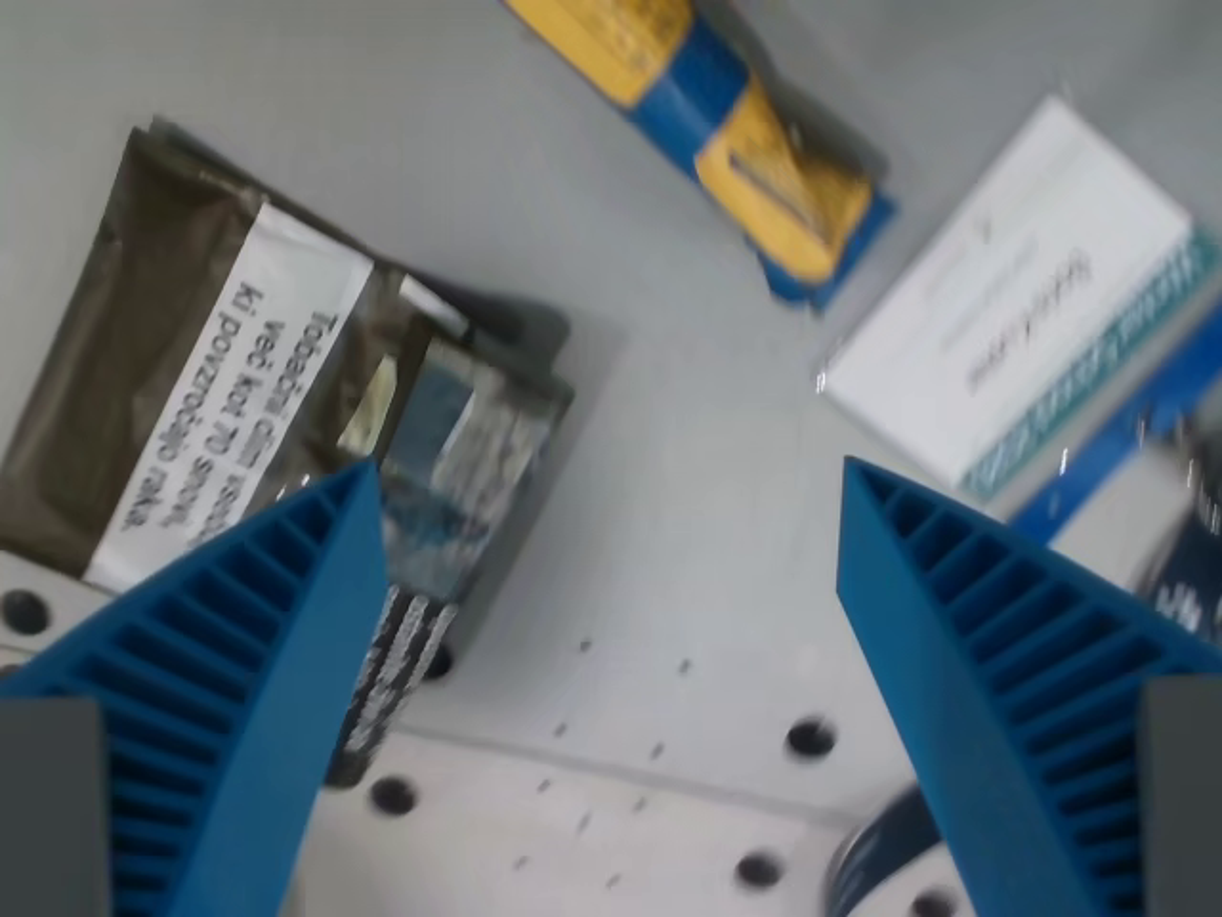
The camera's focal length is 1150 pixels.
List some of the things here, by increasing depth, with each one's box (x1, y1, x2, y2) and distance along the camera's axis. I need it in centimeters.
1. yellow blue snack wrapper: [504, 0, 894, 309]; 31.3 cm
2. white business card: [823, 97, 1216, 501]; 34.8 cm
3. brown tobacco pouch: [0, 130, 435, 590]; 35.6 cm
4. blue lanyard: [1010, 302, 1222, 544]; 36.3 cm

